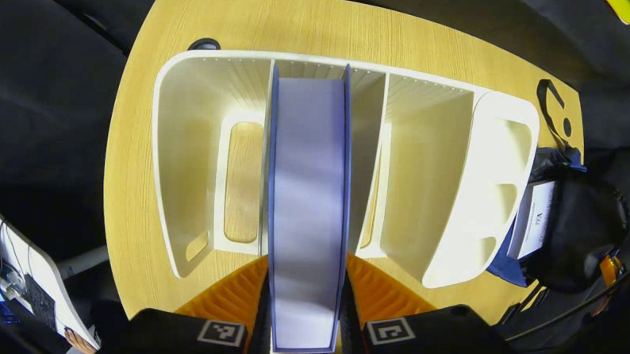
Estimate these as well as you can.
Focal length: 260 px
In this image, is the bookshelf at pixel (437, 181) over 10 centimetres away from the camera?
=> Yes
Depth of pixel (355, 280) from the viewer? Round it. Spell it out.
=> Eleven centimetres
For this image, determine the depth of pixel (317, 121). Round it. Spell it out.
=> Eleven centimetres
Need depth of pixel (216, 21) from the camera. Round it. Spell it out.
=> Twenty-eight centimetres
How far back from the lens is pixel (498, 77)? Round it. Spell it out.
=> Thirty-seven centimetres
how far away is pixel (305, 257) from the camera in this shot
Round it. Spell it out.
=> Eleven centimetres
